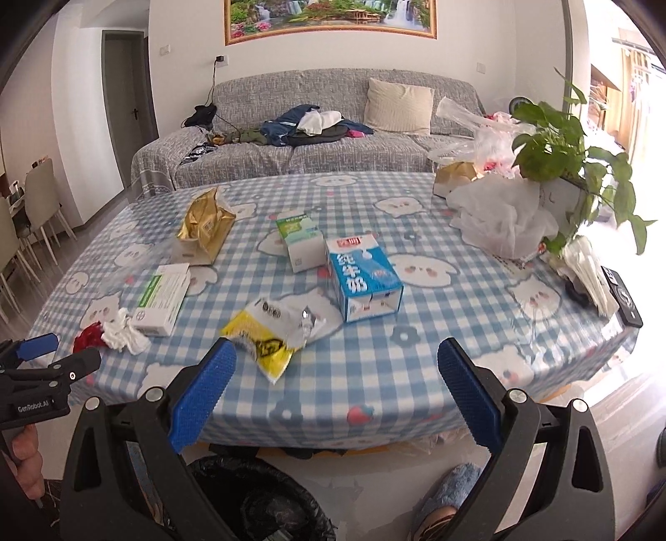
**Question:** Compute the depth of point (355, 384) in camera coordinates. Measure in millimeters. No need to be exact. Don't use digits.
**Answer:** Two hundred twenty-three millimetres.

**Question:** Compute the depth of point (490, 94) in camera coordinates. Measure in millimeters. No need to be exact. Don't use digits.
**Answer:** One thousand four hundred fifty-four millimetres.

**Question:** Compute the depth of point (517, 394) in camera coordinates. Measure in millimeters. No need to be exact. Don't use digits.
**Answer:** Sixty-five millimetres.

